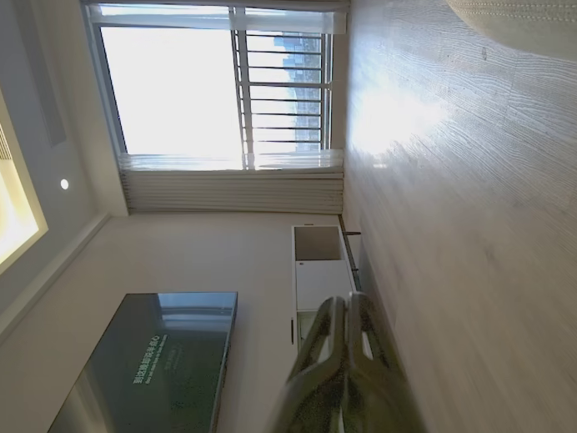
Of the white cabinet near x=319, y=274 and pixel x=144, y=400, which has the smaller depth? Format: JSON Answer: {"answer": "pixel x=144, y=400"}
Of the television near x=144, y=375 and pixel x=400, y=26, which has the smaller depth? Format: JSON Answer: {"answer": "pixel x=400, y=26"}
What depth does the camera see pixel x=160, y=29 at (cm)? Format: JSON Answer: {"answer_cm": 365.5}
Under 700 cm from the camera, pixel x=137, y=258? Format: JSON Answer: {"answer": true}
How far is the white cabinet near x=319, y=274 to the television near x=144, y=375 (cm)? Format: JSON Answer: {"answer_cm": 100.3}
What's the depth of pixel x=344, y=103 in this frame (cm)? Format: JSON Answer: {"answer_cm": 362.2}
